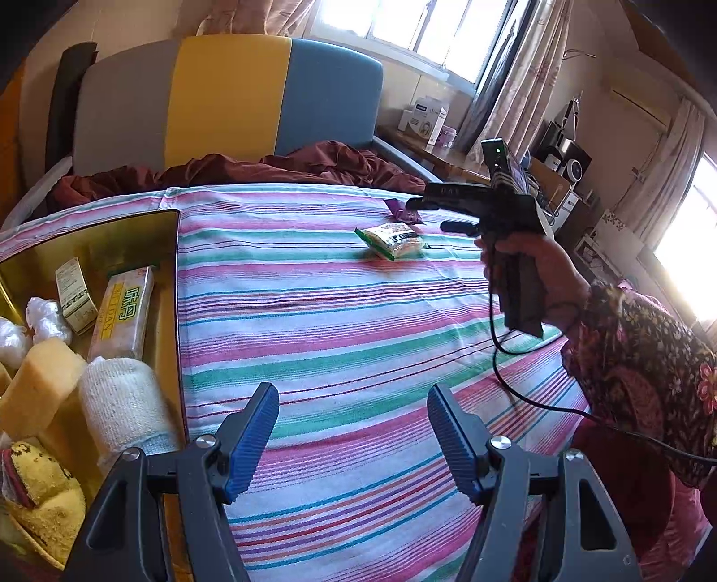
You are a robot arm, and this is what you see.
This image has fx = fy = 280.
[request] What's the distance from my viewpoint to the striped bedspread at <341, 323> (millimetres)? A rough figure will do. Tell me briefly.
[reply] 239 mm.
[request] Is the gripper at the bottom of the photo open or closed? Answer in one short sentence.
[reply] The gripper is open.
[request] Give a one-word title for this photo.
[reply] Bedroom
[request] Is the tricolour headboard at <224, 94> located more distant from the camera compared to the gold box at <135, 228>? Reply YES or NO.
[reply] YES
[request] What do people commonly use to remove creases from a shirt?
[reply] A clothes iron
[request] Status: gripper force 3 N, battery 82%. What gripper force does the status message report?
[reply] 3 N
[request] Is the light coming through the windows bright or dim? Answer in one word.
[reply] Bright
